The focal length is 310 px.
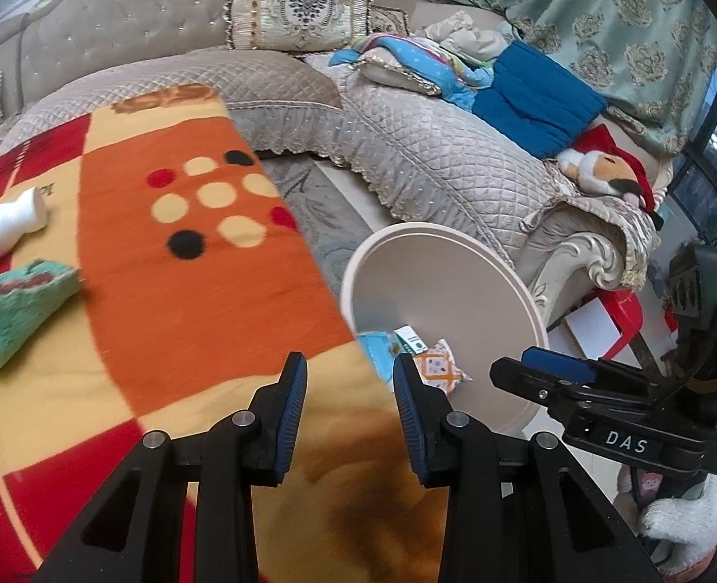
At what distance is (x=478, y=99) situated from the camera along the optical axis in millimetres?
852

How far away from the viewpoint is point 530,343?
33.7 cm

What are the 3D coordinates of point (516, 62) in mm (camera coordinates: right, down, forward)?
(590, -834, 766)

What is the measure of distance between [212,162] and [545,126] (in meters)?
0.999

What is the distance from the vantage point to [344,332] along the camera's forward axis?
0.595 feet

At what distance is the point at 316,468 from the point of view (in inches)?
5.06

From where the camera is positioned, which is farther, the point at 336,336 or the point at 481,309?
the point at 481,309

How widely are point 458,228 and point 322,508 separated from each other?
27.10 inches

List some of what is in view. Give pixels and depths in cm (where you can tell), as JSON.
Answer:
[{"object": "green fluffy cloth", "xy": [7, 318]}, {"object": "grey quilted sofa", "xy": [432, 150], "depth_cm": 72.2}]

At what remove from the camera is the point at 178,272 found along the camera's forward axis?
17.1 centimetres

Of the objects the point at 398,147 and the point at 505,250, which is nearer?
the point at 505,250

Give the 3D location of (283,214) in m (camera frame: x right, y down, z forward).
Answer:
(-0.058, -0.060, 0.227)

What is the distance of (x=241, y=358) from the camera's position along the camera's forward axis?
15.2cm

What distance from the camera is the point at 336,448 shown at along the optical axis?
0.137 m

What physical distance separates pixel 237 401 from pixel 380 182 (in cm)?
89.5

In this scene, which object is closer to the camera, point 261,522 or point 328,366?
point 261,522

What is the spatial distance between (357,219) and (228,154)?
754 millimetres

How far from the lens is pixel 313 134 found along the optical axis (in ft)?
3.395
